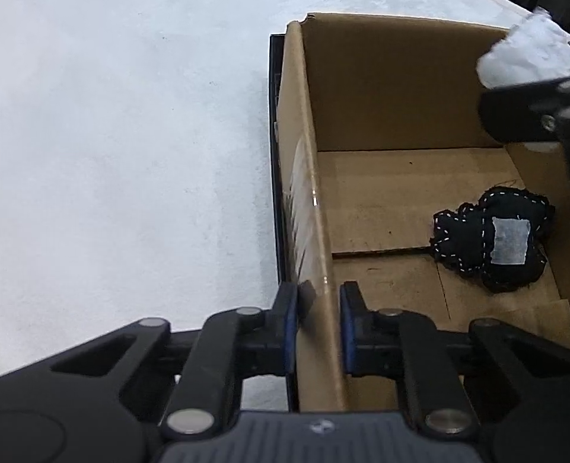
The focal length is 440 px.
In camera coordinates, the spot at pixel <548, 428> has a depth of 5.3cm.
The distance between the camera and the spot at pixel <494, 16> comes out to 35.4cm.
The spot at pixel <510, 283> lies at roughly 21.6cm from the camera.
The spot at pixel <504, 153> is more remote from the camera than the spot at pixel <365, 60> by 5.7cm.
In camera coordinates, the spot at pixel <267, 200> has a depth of 25.2cm.
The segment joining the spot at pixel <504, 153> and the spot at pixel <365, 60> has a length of 12.3cm.
